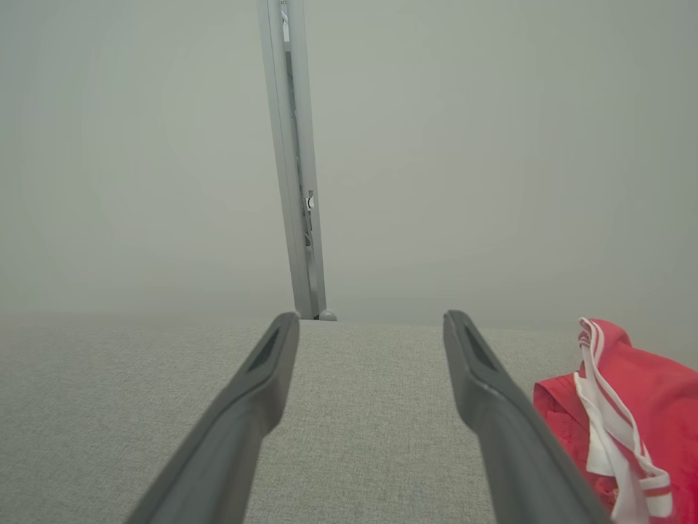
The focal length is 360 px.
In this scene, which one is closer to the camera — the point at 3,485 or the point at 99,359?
the point at 3,485

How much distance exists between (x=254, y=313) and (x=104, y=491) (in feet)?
1.88

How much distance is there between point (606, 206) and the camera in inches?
22.65

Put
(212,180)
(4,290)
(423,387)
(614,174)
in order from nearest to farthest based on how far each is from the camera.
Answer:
1. (423,387)
2. (614,174)
3. (212,180)
4. (4,290)

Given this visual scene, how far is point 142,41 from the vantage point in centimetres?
63.9

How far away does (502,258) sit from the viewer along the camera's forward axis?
0.65 meters

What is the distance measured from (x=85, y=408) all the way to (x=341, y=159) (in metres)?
0.51

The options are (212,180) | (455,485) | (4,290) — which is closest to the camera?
(455,485)

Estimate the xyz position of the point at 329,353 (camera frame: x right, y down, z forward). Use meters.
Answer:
(-0.022, 0.099, 0.386)

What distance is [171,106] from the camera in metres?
0.68

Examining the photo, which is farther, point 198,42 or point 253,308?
point 253,308

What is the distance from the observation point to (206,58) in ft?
2.07

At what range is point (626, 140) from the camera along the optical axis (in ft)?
1.75

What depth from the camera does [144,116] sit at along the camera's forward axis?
695 mm

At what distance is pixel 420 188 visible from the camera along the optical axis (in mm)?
639

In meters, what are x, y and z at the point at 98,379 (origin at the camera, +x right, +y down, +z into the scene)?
(-0.254, 0.119, 0.363)

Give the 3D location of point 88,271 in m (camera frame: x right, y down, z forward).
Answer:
(-0.628, 0.024, 0.868)

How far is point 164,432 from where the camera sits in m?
0.29

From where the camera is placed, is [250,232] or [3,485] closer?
[3,485]

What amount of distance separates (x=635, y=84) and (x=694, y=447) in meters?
0.54

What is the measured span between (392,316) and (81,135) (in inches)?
29.35

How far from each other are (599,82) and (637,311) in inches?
16.12

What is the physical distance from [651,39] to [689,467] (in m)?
0.59
